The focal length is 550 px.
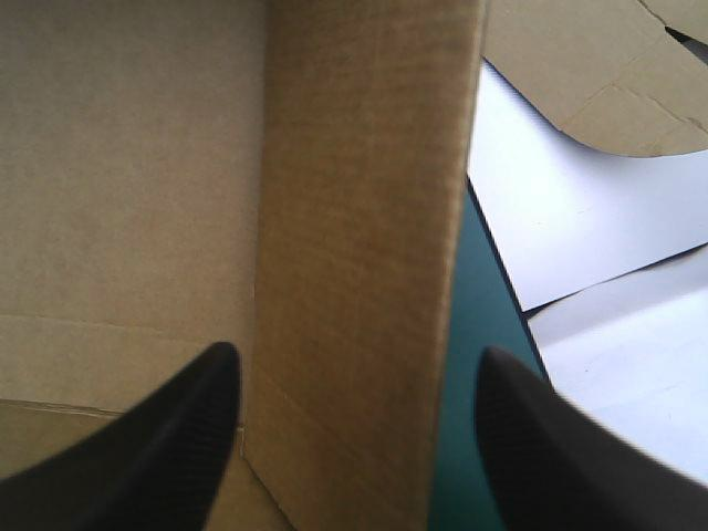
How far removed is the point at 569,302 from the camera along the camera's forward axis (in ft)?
1.07

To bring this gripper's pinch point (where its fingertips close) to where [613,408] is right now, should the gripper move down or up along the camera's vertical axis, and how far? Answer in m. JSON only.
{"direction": "down", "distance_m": 0.065}

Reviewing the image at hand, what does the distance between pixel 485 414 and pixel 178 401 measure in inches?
2.42

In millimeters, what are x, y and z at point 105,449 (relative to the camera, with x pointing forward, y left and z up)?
(77, 35, -29)

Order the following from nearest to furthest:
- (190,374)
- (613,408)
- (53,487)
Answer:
(53,487) < (190,374) < (613,408)

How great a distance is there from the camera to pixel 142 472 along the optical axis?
0.07 meters

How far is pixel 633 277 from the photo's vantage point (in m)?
0.33

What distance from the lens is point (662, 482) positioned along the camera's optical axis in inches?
2.80

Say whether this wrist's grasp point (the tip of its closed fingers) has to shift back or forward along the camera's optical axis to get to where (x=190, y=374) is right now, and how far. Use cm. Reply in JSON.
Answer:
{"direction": "back", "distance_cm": 2.1}

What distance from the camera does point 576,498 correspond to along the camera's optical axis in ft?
0.24

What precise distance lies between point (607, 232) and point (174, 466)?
307 millimetres

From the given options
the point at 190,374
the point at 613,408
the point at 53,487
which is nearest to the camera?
the point at 53,487

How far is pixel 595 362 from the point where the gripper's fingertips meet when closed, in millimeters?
246

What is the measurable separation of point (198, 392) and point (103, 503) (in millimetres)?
32

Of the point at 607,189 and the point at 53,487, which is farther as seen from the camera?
the point at 607,189

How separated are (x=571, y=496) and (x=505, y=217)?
264mm

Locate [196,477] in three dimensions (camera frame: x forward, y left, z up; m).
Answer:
(0.094, 0.027, -0.041)

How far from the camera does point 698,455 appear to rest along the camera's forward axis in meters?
0.31

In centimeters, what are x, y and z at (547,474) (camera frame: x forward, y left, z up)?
(8.4, -3.0, -3.6)

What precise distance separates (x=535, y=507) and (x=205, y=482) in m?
0.06

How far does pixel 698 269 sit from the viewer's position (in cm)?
32.2

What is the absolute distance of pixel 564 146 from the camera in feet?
1.08

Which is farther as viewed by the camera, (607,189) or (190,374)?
(607,189)

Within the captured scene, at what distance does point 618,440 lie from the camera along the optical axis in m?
0.08

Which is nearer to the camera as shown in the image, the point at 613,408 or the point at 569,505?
the point at 569,505

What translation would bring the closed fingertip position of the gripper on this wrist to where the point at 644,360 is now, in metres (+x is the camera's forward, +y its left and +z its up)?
(0.197, -0.168, -0.038)

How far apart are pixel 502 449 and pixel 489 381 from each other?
0.01m
